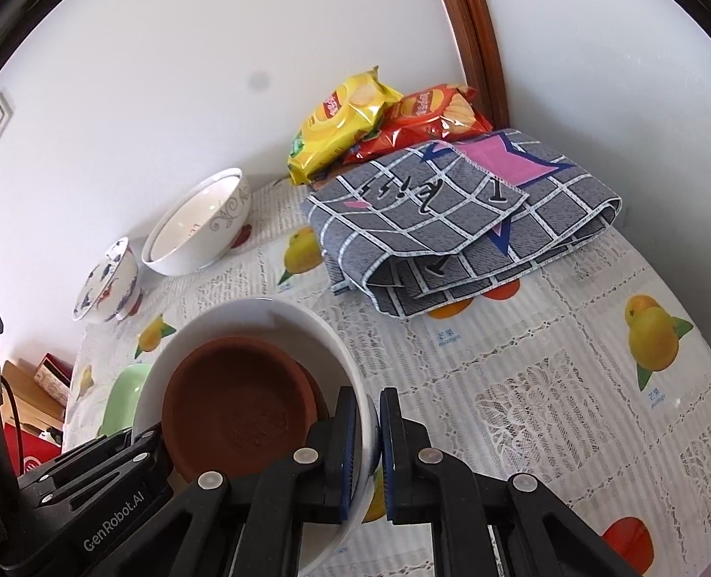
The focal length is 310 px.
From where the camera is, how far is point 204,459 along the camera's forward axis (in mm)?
105

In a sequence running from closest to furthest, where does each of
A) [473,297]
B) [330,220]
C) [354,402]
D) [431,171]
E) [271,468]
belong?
[271,468], [354,402], [473,297], [330,220], [431,171]

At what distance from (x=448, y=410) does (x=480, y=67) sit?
553 millimetres

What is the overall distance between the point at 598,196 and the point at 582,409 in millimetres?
168

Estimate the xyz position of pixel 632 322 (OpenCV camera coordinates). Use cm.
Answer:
(21.1, 1.9, 16.2)

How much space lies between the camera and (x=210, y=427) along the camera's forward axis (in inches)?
4.56

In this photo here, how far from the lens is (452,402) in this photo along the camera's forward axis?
18.7cm

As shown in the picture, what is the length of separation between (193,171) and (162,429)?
1.613 ft

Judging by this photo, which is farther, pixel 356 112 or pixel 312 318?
pixel 356 112

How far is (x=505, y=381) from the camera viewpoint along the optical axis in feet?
0.595

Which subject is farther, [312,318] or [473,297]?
[473,297]

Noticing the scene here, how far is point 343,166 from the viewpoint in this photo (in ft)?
1.351

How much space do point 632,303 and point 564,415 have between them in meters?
0.114

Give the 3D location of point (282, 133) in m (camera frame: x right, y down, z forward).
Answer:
(-0.125, -0.267, 0.466)

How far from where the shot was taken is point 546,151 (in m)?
0.250

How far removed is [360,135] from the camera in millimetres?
349

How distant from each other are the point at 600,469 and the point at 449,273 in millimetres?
180

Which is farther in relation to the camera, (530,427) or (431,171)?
(431,171)

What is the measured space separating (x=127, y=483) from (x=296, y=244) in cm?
29.6

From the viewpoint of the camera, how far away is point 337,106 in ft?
1.156

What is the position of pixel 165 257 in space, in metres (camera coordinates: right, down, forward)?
(-0.238, -0.044, 0.331)

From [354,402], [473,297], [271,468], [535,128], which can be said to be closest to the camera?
[271,468]

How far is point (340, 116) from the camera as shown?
34.3 cm
